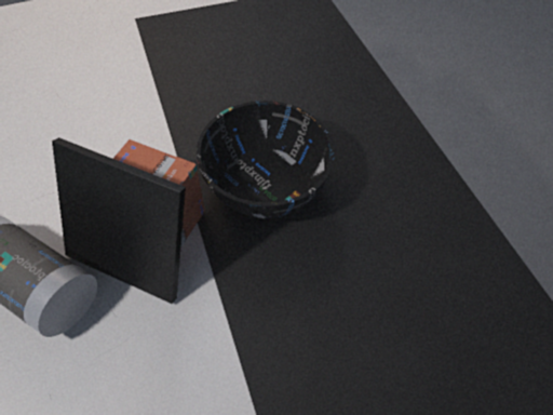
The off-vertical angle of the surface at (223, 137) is 20°.
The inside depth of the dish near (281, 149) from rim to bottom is 4.7 cm.
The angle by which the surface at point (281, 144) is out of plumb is 31°.
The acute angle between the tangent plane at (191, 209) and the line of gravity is 0°.
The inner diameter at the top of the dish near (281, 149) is 11.8 cm.
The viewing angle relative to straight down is 34°.
